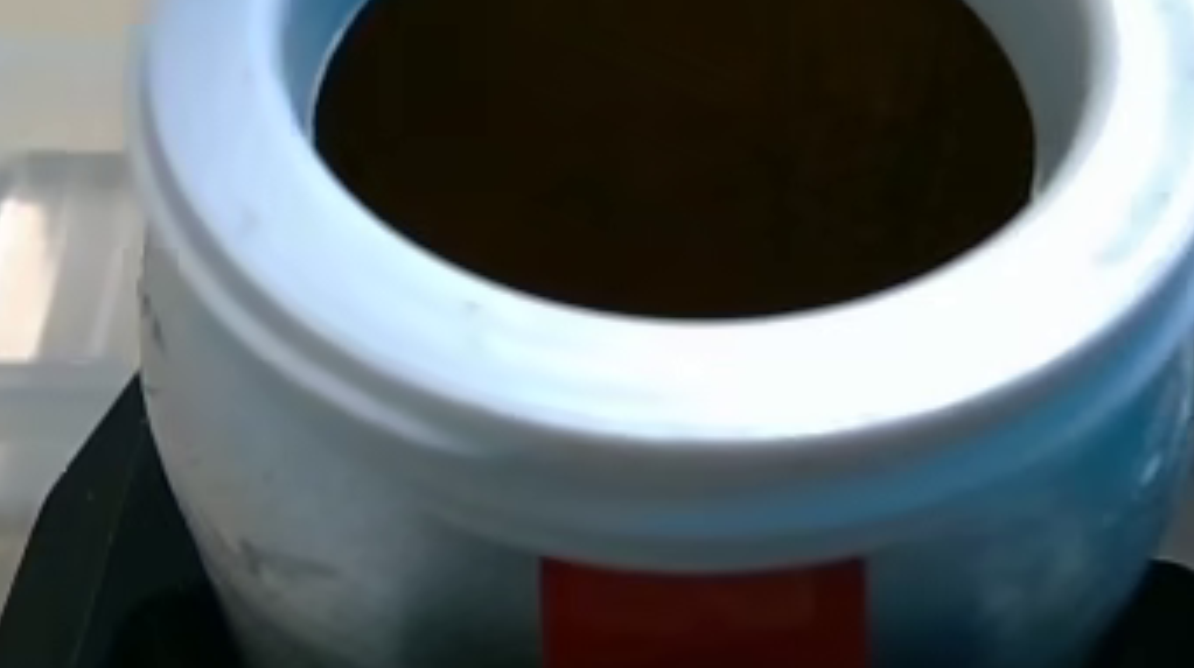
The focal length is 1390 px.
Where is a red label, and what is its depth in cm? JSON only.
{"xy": [667, 666], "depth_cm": 6.3}
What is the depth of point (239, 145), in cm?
6.3
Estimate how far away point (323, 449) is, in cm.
6.1
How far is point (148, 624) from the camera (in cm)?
8.1
